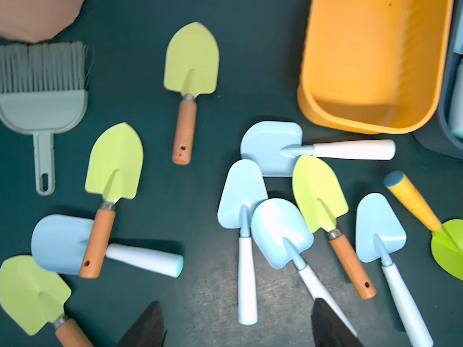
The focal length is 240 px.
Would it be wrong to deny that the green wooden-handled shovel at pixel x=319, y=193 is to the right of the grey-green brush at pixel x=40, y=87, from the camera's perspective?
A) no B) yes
B

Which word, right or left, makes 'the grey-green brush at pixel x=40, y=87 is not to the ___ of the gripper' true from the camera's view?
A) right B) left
A

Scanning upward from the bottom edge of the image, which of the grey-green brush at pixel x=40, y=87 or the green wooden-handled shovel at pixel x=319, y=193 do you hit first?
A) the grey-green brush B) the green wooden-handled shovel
B

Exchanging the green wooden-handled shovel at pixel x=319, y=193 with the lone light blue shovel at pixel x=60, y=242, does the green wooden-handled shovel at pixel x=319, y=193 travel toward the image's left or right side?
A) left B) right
A

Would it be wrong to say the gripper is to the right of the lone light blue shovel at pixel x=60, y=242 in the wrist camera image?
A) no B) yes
A

